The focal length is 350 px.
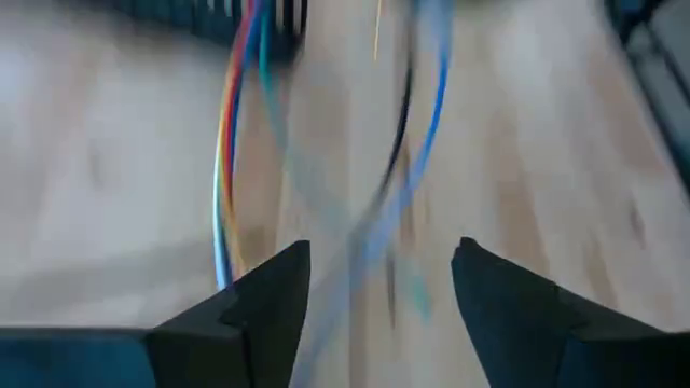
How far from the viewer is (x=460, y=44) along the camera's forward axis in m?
0.33

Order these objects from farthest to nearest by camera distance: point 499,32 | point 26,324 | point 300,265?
point 499,32
point 26,324
point 300,265

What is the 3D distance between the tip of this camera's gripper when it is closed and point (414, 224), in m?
0.13

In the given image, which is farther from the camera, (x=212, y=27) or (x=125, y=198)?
(x=212, y=27)

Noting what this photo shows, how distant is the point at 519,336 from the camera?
71 mm

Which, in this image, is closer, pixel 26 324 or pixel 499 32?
pixel 26 324

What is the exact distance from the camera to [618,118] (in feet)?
1.03

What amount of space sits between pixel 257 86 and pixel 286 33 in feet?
0.18

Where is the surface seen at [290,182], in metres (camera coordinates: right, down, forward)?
(-0.038, -0.009, 0.233)

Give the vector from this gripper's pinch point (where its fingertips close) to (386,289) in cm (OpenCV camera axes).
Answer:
(1.3, 3.7, 10.0)

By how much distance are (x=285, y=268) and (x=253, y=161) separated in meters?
0.17

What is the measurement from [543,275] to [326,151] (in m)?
0.17

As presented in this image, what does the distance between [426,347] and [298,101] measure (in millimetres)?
191

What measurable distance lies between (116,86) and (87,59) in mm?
35

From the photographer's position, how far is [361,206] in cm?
23.3

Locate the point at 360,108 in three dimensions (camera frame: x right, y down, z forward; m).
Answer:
(0.010, -0.069, 0.273)

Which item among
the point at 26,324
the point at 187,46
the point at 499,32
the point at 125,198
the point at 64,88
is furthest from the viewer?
the point at 499,32

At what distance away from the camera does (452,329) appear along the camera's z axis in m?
0.20

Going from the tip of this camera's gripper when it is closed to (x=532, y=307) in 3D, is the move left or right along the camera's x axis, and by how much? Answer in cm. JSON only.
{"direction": "right", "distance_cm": 2.5}

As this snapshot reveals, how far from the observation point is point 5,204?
0.653 ft

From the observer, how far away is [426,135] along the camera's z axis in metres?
0.27

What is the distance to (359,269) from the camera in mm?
213

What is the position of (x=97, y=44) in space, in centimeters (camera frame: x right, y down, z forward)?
(-19.0, -11.5, 26.2)

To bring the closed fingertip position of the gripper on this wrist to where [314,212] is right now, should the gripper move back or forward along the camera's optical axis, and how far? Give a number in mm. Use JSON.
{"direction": "forward", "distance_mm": 116}

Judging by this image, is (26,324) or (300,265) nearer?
(300,265)

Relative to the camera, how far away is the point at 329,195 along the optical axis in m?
0.23

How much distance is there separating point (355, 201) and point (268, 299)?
0.17m
